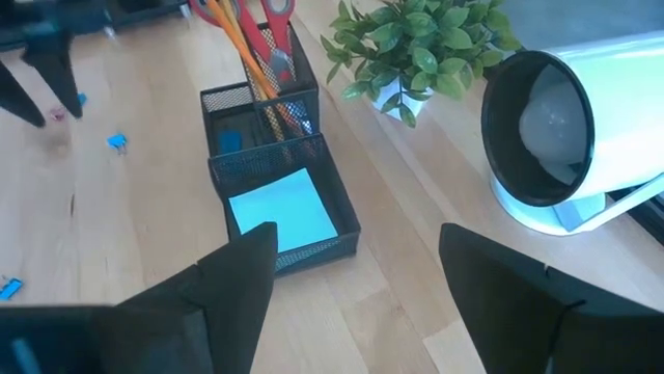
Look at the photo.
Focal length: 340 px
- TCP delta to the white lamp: right: 0.152 metres, up: 0.026 metres, forward: 0.133 metres
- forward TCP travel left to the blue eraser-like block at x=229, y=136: 0.262 metres
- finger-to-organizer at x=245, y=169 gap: 0.221 metres
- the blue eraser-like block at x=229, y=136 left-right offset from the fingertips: left: 0.120 metres
